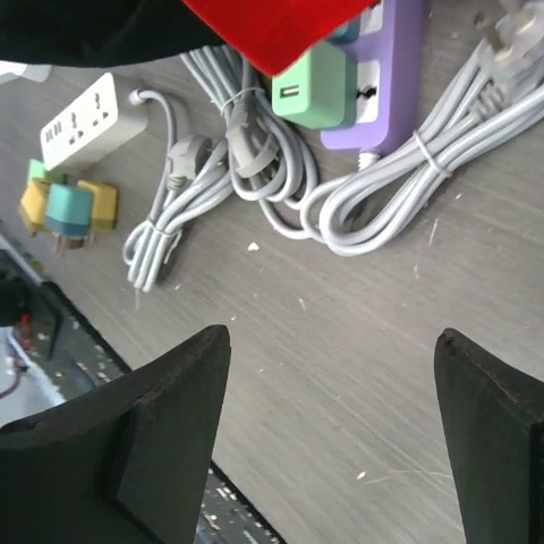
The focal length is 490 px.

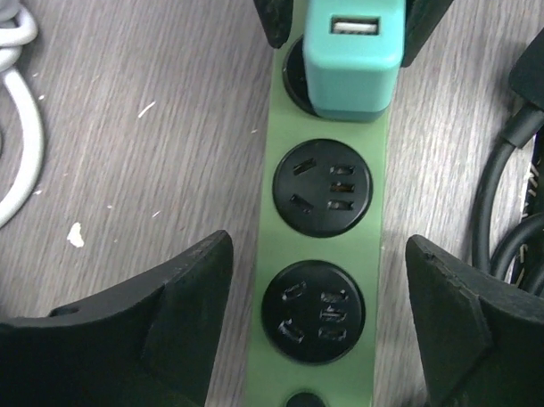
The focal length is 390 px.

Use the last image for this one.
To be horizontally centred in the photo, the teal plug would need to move left.
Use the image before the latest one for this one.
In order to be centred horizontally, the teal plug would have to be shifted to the right.
